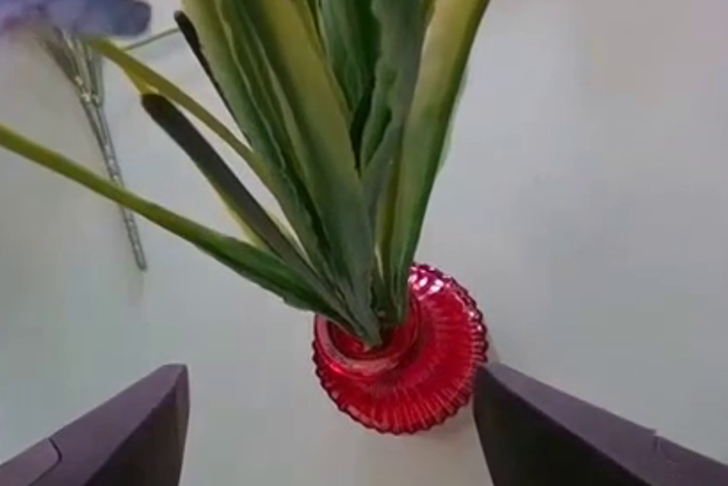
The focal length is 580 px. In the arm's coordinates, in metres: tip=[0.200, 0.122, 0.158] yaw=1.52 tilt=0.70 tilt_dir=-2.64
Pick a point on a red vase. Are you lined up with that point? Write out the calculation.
Red vase: pixel (397, 383)
Going straight down, the gripper lands at: (424, 407)
Error right in the picture ≈ -0.006 m
Error up in the picture ≈ 0.008 m
Picture right, in the arm's axes = (cos(yaw), sin(yaw)) = (cos(1.52), sin(1.52)) = (0.051, 0.999)
Picture up, in the arm's axes = (-sin(yaw), cos(yaw)) = (-0.999, 0.051)
Move = error right × picture right + error up × picture up = -0.006 × (0.051, 0.999) + 0.008 × (-0.999, 0.051) = (-0.008, -0.006) m
Goal = tip + move = (0.200, 0.122) + (-0.008, -0.006) = (0.192, 0.116) m
Distance to move = √((-0.008)² + (-0.006)²) = 0.010 m
Lined up (within 0.02 m)? 0.010 < 0.02, so yes
